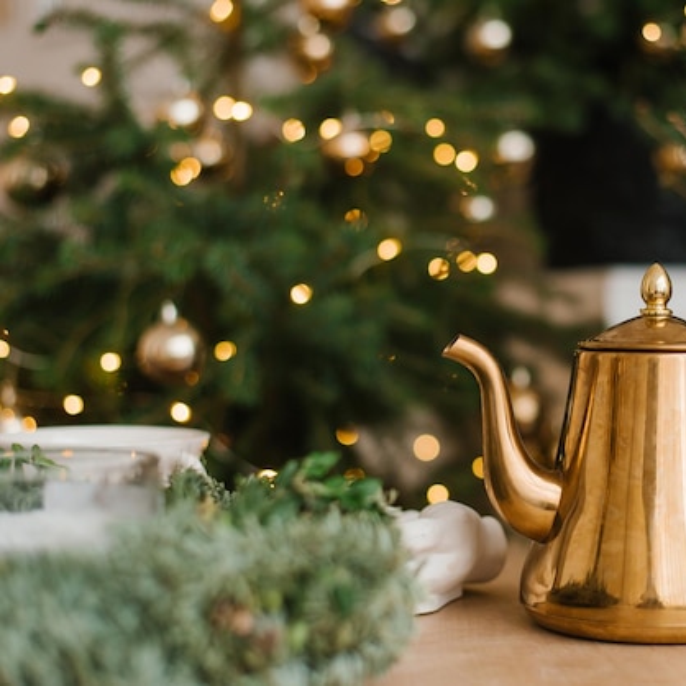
> Looking at the picture, what's the actual width of the golden bauble at (171, 350)? A rough figure will do.
60 mm.
> Which is farther out, the gold vintage teapot at (657, 481) or the golden bauble at (171, 350)?
The golden bauble.
> Camera distance of the teapot base at (653, 622)? A rough figure will do.
896 mm.
> Length of the curved spout at (507, 450)? A rough figure will do.
117 mm.
> Compute the norm of the vector from the curved spout at (507, 450) to the teapot lid at (657, 324). A rough figure will do.
107 mm.
